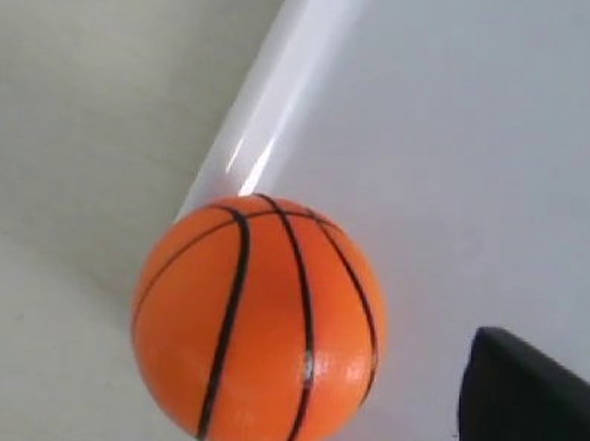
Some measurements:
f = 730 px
Question: How far is the white tray seen at [467, 88] from the tool's pointing line, up or down, in the wrist camera image?
(A) down: 1.0 in (B) up: 1.0 in
Answer: (B)

Question: Side offset from my fingertips to the white tray seen at [467, 88]?
(A) right: 2.8 in (B) left: 2.8 in
Answer: (A)

Question: Given the gripper's current pointing direction, how far ahead of the fingertips is the white tray seen at [467, 88]?
(A) 13.1 in (B) 7.0 in (C) 3.7 in
Answer: (C)

